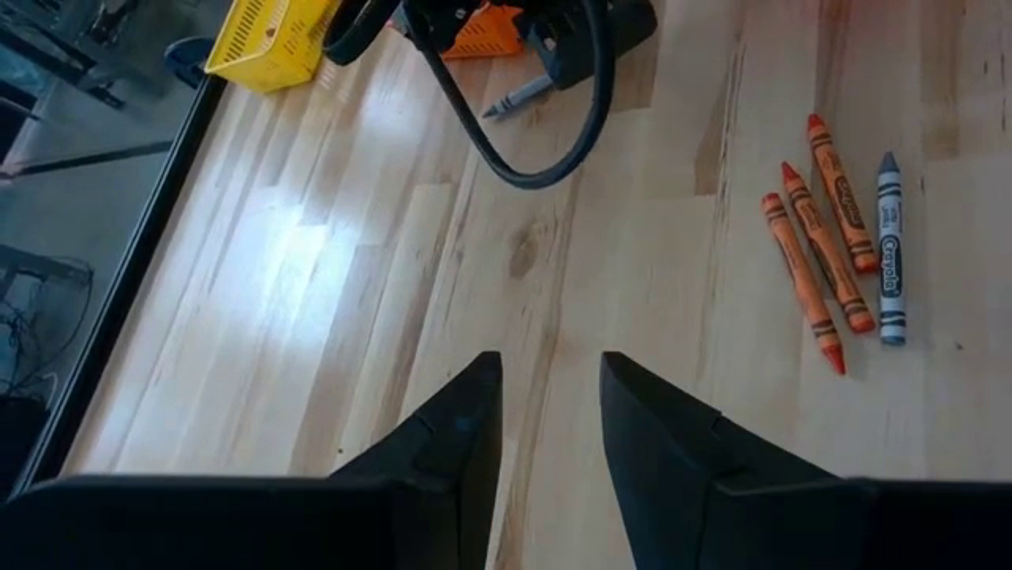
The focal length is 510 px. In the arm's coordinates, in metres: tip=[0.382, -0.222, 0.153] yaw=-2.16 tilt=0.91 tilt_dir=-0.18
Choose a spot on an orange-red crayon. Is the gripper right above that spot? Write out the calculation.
Orange-red crayon: pixel (813, 306)
Spot straight below the gripper: (693, 466)
Offset right in the picture ≈ 0.064 m
Offset up in the picture ≈ 0.062 m
Picture right, in the arm's axes = (cos(yaw), sin(yaw)) = (cos(-2.16), sin(-2.16)) = (-0.556, -0.831)
Picture up, in the arm's axes = (-sin(yaw), cos(yaw)) = (0.831, -0.556)
Move = offset right × picture right + offset up × picture up = 0.064 × (-0.556, -0.831) + 0.062 × (0.831, -0.556) = (0.016, -0.088) m
New position = tip + move = (0.382, -0.222) + (0.016, -0.088) = (0.398, -0.310) m
Distance to move = √(0.016² + (-0.088)²) = 0.089 m
Lined up (within 0.02 m)? 0.089 ≥ 0.02, so no
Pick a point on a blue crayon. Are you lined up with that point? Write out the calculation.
Blue crayon: pixel (891, 190)
Spot straight below the gripper: (693, 466)
Offset right in the picture ≈ 0.106 m
Offset up in the picture ≈ 0.108 m
Picture right, in the arm's axes = (cos(yaw), sin(yaw)) = (cos(-2.16), sin(-2.16)) = (-0.556, -0.831)
Picture up, in the arm's axes = (-sin(yaw), cos(yaw)) = (0.831, -0.556)
Move = offset right × picture right + offset up × picture up = 0.106 × (-0.556, -0.831) + 0.108 × (0.831, -0.556) = (0.031, -0.148) m
New position = tip + move = (0.382, -0.222) + (0.031, -0.148) = (0.413, -0.370) m
Distance to move = √(0.031² + (-0.148)²) = 0.151 m
Lined up (within 0.02 m)? 0.151 ≥ 0.02, so no
